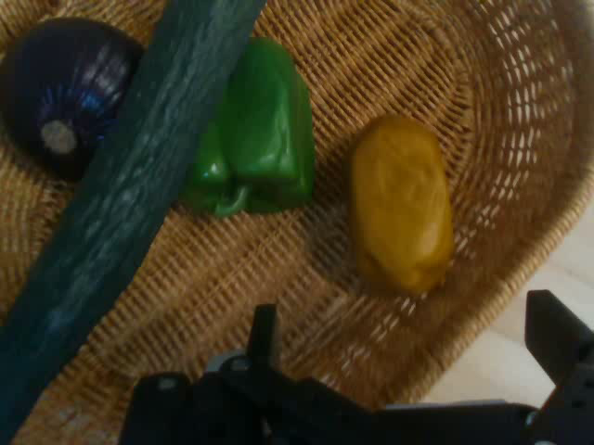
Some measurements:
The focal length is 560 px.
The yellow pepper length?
Maybe 84 mm.
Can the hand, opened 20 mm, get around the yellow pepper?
no
